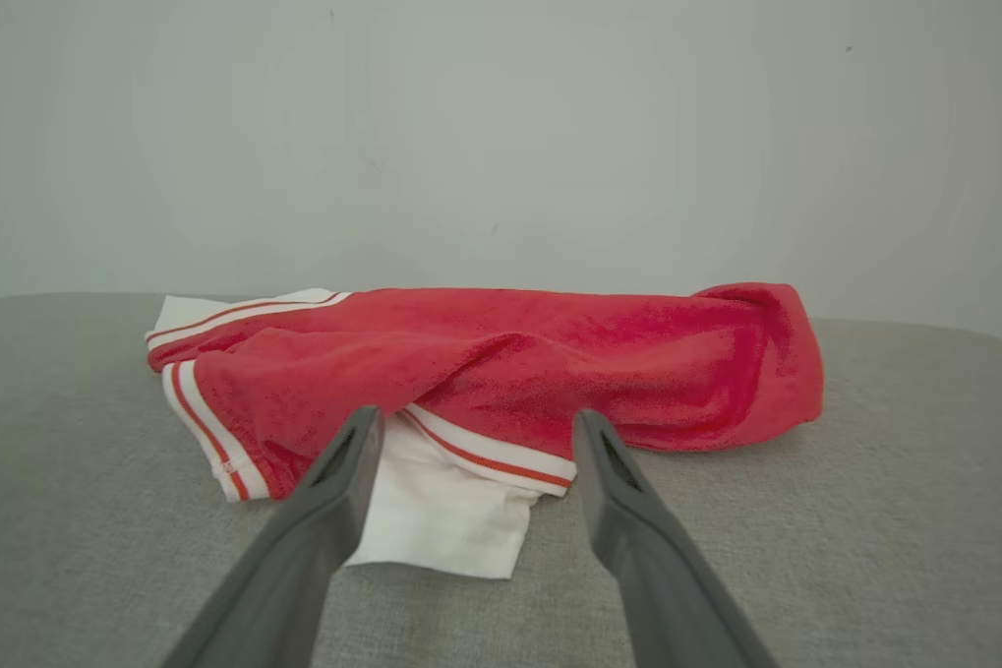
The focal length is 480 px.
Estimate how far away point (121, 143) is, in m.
0.65
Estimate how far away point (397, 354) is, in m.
0.20
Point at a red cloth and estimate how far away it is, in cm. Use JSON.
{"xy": [695, 367], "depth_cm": 22.1}
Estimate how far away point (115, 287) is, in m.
0.79
